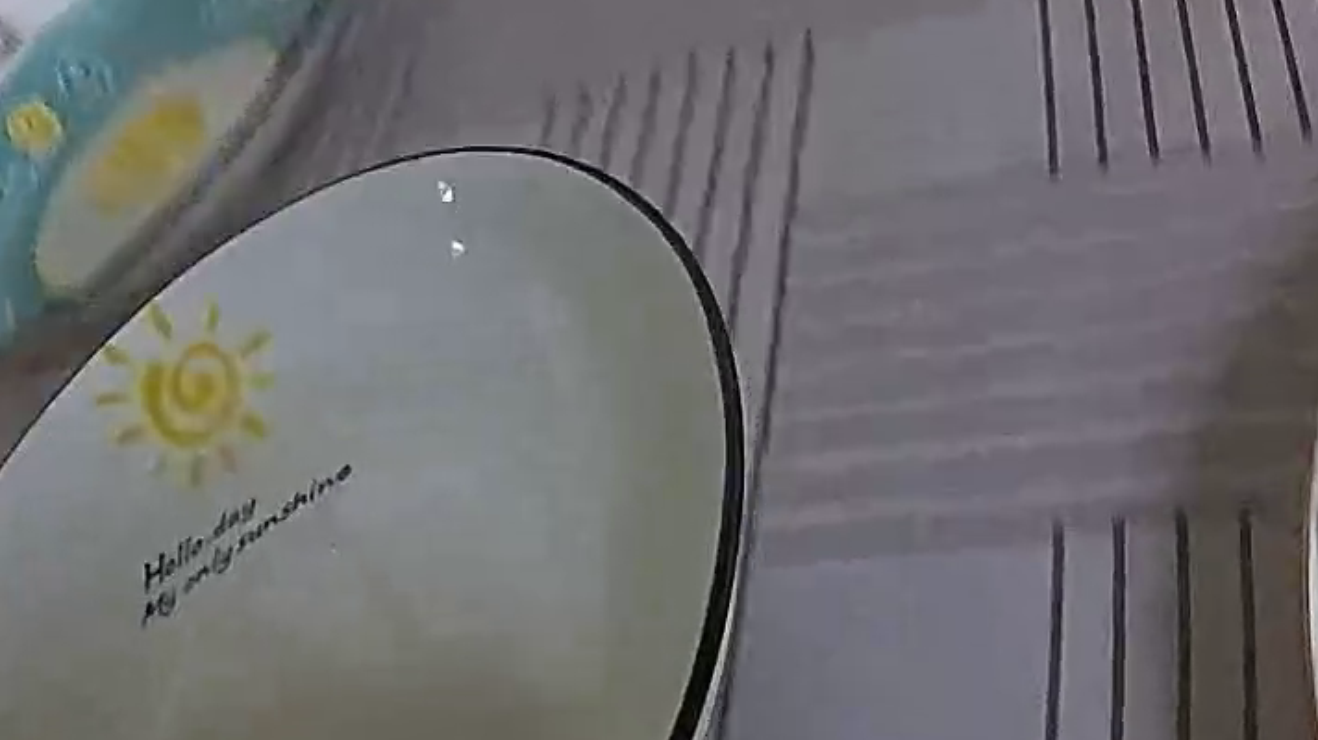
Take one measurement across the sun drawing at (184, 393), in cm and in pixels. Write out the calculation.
True size ~ 2.8 cm
Opposite edges: (152, 454), (221, 325)
Size in pixels = sqrt((221 - 152)**2 + (454 - 325)**2) = 146 px
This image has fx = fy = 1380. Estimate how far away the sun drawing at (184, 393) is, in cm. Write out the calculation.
Depth = focal length * true size / size in pixels = 1380 * 2.8 / 146 = 26.5 cm
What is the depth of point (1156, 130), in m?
0.241
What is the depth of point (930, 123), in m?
0.272
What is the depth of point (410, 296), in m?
0.230
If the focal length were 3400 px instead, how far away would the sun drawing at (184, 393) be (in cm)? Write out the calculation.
Depth = focal length * true size / size in pixels = 3400 * 2.8 / 146 = 65.2 cm
